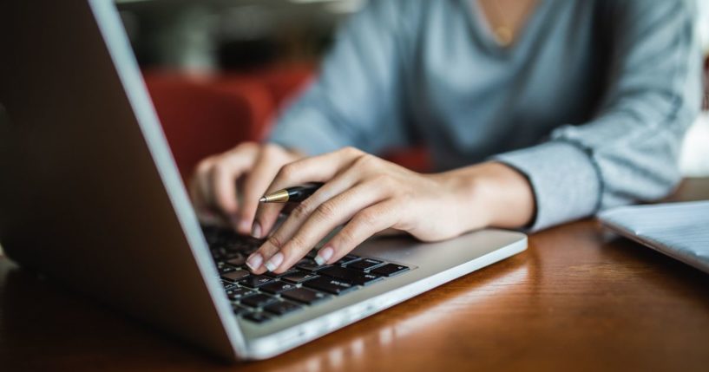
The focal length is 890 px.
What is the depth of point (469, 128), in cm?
122.1
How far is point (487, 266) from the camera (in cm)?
66.0
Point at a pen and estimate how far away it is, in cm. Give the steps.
Location: (292, 193)
Endpoints: (259, 201), (322, 185)
Size in pixels = sqrt((322 - 259)^2 + (201 - 185)^2) = 65 px
Physical size ≈ 5.0 cm
Distance from the camera = focal length * physical size / size in pixels = 890 * 5.0 / 65 = 68.5 cm
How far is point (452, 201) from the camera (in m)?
0.703
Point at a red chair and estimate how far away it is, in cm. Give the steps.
Location: (206, 114)
Endpoints: (156, 109), (267, 120)
Size in pixels = sqrt((267 - 156)^2 + (120 - 109)^2) = 112 px
Physical size ≈ 22.3 cm
Distance from the camera = focal length * physical size / size in pixels = 890 * 22.3 / 112 = 177.2 cm
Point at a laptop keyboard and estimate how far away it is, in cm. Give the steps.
Location: (291, 282)
Endpoints: (219, 275), (407, 270)
Size in pixels = sqrt((407 - 219)^2 + (275 - 270)^2) = 188 px
Physical size ≈ 12.7 cm
Distance from the camera = focal length * physical size / size in pixels = 890 * 12.7 / 188 = 60.1 cm
